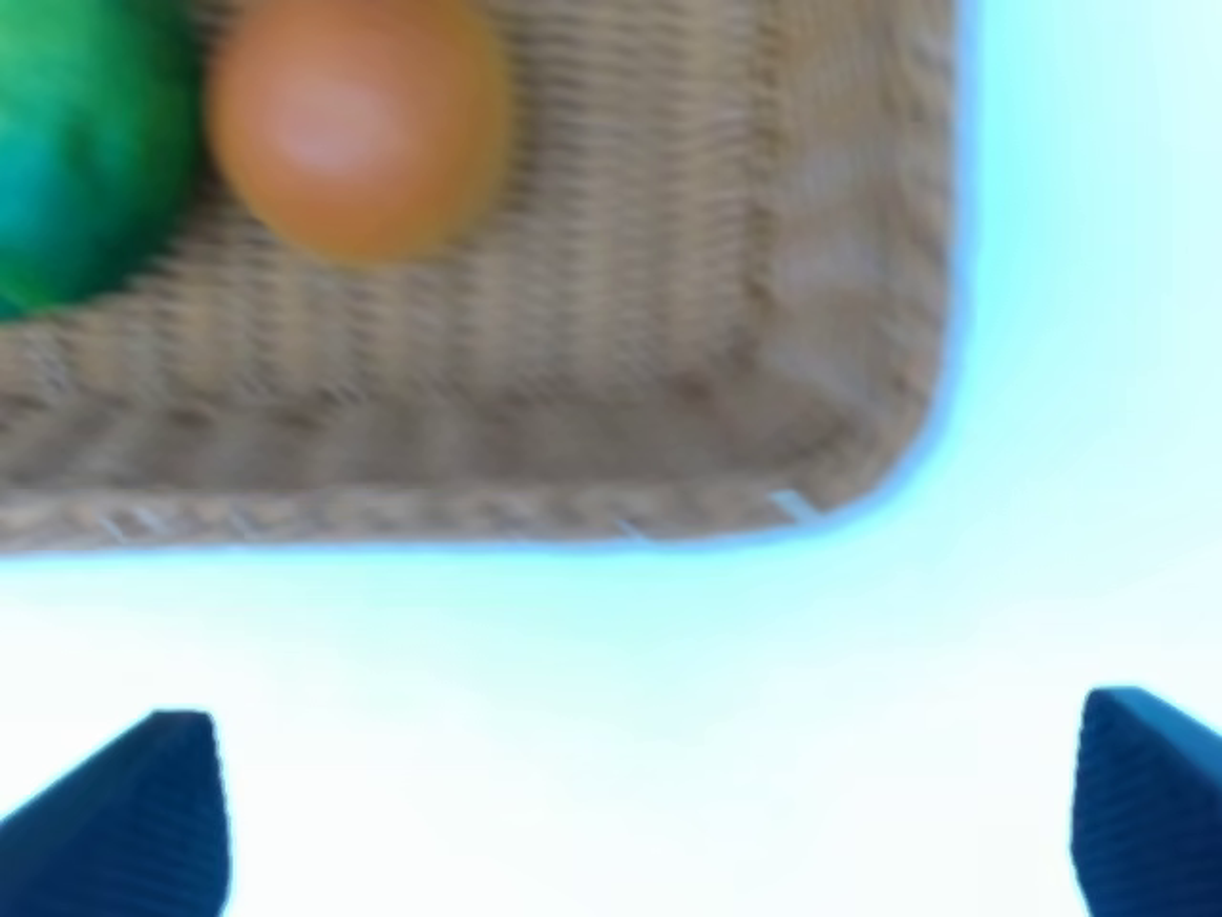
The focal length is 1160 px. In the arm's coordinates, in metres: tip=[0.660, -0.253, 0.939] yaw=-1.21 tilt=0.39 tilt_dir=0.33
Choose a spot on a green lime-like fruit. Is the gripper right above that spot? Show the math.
Green lime-like fruit: at (100, 75)
Spot straight below the gripper: (590, 565)
Gap right in the picture ≈ -0.104 m
Gap up in the picture ≈ 0.110 m
Picture right, in the arm's axes = (cos(yaw), sin(yaw)) = (cos(-1.21), sin(-1.21)) = (0.353, -0.936)
Picture up, in the arm's axes = (-sin(yaw), cos(yaw)) = (0.936, 0.353)
Move = gap right × picture right + gap up × picture up = -0.104 × (0.353, -0.936) + 0.110 × (0.936, 0.353) = (0.066, 0.136) m
Target = tip + move = (0.660, -0.253) + (0.066, 0.136) = (0.726, -0.117) m
Distance to move = √(0.066² + 0.136²) = 0.151 m
Lined up (within 0.02 m)? 0.151 ≥ 0.02, so no
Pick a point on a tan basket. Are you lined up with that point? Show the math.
Tan basket: at (684, 342)
Spot straight below the gripper: (590, 565)
Gap right in the picture ≈ 0.024 m
Gap up in the picture ≈ 0.060 m
Picture right, in the arm's axes = (cos(yaw), sin(yaw)) = (cos(-1.21), sin(-1.21)) = (0.353, -0.936)
Picture up, in the arm's axes = (-sin(yaw), cos(yaw)) = (0.936, 0.353)
Move = gap right × picture right + gap up × picture up = 0.024 × (0.353, -0.936) + 0.060 × (0.936, 0.353) = (0.065, -0.001) m
Target = tip + move = (0.660, -0.253) + (0.065, -0.001) = (0.725, -0.254) m
Distance to move = √(0.065² + (-0.001)²) = 0.065 m
Lined up (within 0.02 m)? 0.065 ≥ 0.02, so no
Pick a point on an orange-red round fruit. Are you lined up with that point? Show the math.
Orange-red round fruit: at (363, 113)
Spot straight below the gripper: (590, 565)
Gap right in the picture ≈ -0.051 m
Gap up in the picture ≈ 0.104 m
Picture right, in the arm's axes = (cos(yaw), sin(yaw)) = (cos(-1.21), sin(-1.21)) = (0.353, -0.936)
Picture up, in the arm's axes = (-sin(yaw), cos(yaw)) = (0.936, 0.353)
Move = gap right × picture right + gap up × picture up = -0.051 × (0.353, -0.936) + 0.104 × (0.936, 0.353) = (0.079, 0.084) m
Target = tip + move = (0.660, -0.253) + (0.079, 0.084) = (0.739, -0.169) m
Distance to move = √(0.079² + 0.084²) = 0.115 m
Lined up (within 0.02 m)? 0.115 ≥ 0.02, so no
